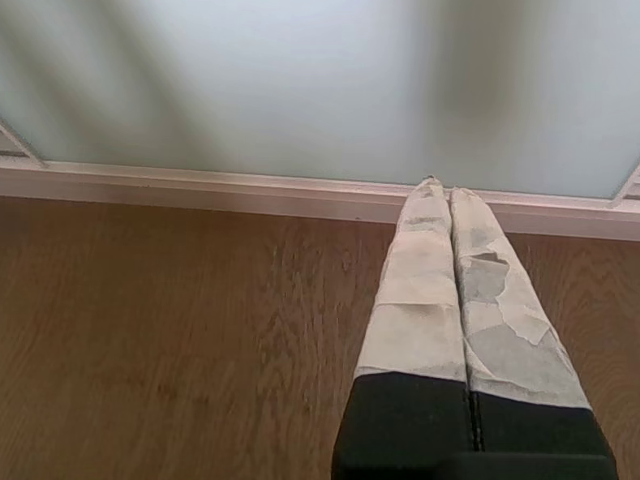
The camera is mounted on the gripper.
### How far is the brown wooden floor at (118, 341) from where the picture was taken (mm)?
around 763mm

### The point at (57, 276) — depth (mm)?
around 816mm

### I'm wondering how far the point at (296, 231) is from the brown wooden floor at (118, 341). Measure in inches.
around 11.3in

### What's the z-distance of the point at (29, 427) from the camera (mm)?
around 728mm

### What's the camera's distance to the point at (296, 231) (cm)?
around 80.4cm

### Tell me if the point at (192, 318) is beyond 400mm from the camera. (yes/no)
yes

